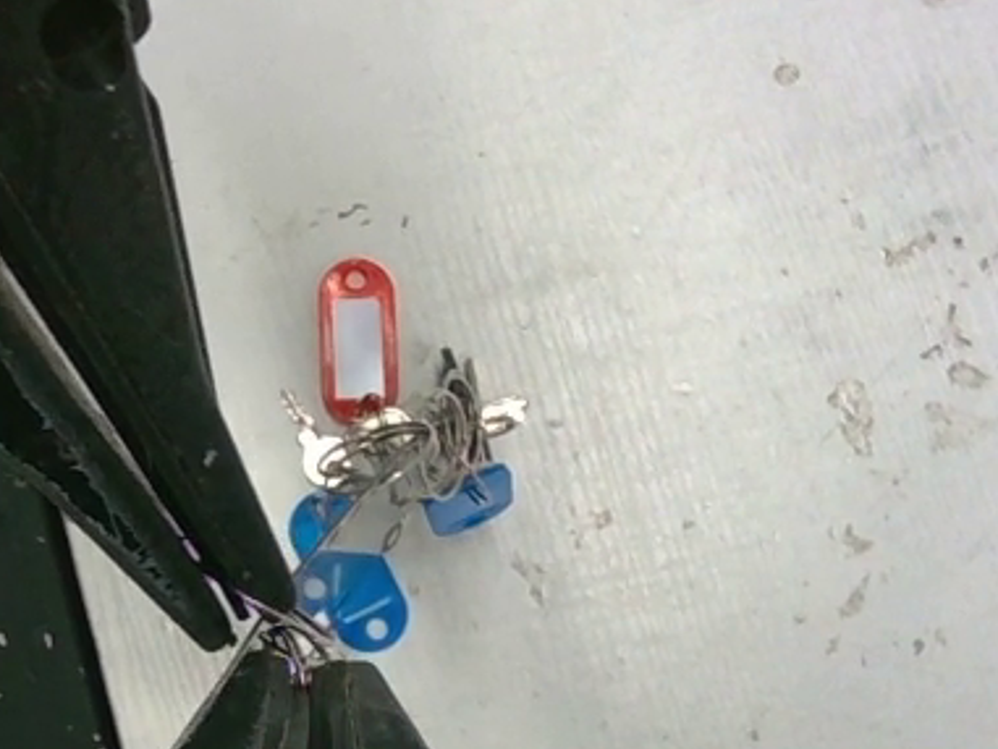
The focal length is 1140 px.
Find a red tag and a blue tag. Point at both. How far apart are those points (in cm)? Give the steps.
Red tag: at (357, 299), depth ~ 33.5 cm
Blue tag: at (457, 511), depth ~ 32.0 cm
Gap across the image ~ 6.8 cm
Depth gap = 33.5 - 32.0 = 1.5 cm
Straight-line distance = sqrt(gap across the image**2 + depth gap**2) = sqrt(6.8**2 + 1.5**2) = 7.0 cm
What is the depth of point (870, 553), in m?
0.312
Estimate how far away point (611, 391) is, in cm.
32.4
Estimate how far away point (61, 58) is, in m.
0.101
